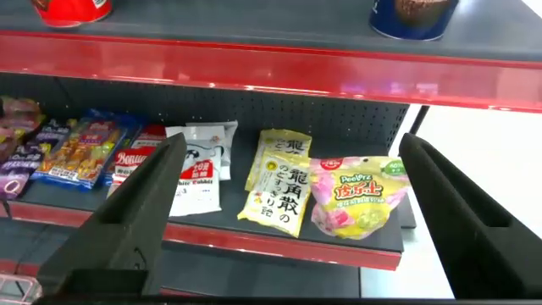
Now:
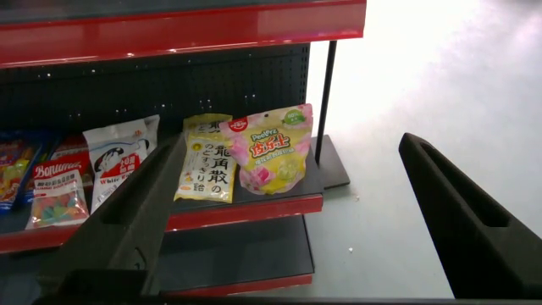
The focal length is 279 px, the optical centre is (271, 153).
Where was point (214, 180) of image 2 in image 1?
[284, 207]
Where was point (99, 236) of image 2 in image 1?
on the gripper
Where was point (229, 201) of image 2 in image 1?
[296, 234]
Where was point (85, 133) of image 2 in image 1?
[167, 128]
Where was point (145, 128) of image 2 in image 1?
[223, 134]
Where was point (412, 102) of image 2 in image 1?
[508, 150]
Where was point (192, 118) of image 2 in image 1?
[270, 131]
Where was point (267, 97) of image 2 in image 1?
[353, 125]
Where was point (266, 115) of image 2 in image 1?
[365, 160]
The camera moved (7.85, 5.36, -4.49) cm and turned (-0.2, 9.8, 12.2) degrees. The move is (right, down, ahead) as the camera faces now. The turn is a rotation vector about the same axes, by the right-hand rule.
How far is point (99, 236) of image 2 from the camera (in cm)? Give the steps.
In image 1: it moves with the camera, so can't triangulate
Depth by eye ≈ 7.2 cm
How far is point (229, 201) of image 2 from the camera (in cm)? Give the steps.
In image 1: (296, 234)
Lens distortion: small
Corrected for the turn = (296, 234) rotated by (0.2, -9.8, -12.2) degrees = (265, 230)
Shift in x = 265 − 229 = 36 px
Pixels from centre = 265 − 271 = -6 px
Depth = (focal length × move right − pixels from centre × move ahead) / shift = (279 × 7.85 − (-6) × (-4.49)) / 36 = (2190.15 − 26.94) / 36 = 2163.21 / 36 = 60.1 cm
